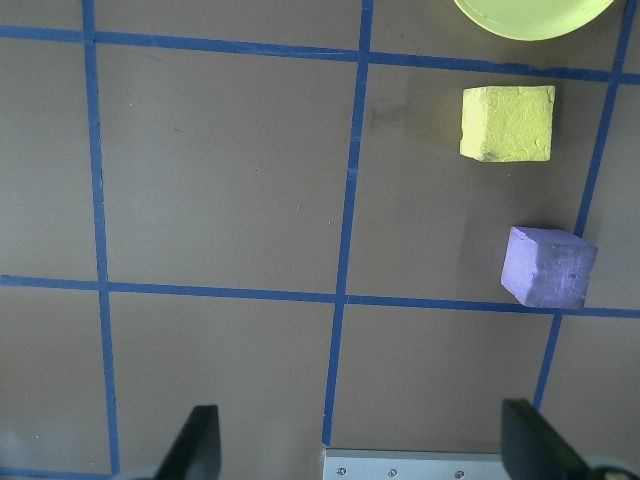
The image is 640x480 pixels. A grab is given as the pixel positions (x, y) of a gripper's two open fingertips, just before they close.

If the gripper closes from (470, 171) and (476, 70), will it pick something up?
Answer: Yes

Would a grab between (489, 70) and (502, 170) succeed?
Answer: Yes

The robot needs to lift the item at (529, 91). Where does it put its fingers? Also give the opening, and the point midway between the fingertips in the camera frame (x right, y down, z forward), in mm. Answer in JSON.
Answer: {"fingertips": [[468, 163], [535, 76]], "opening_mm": 90, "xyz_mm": [155, -104, 405]}

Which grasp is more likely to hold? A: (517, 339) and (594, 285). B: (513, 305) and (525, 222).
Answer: B

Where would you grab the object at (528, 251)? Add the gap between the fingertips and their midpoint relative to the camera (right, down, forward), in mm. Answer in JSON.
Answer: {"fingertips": [[505, 292], [586, 238]], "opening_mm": 90, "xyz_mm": [213, 25, 444]}

